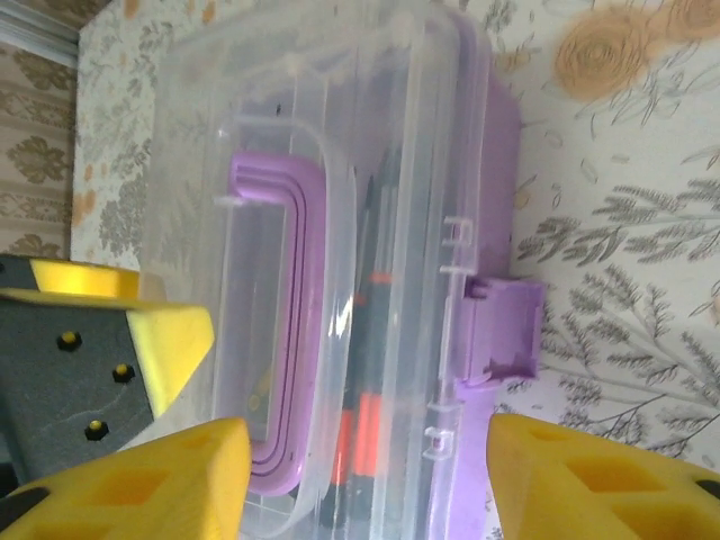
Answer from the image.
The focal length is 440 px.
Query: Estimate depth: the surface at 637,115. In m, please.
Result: 0.200 m.
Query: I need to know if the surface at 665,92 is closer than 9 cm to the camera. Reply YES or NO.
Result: NO.
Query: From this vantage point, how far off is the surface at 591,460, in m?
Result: 0.070 m.
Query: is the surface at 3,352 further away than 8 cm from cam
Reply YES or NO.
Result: YES.
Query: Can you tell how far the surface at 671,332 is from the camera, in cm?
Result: 18.8 cm.
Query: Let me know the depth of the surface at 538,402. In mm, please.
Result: 218 mm.
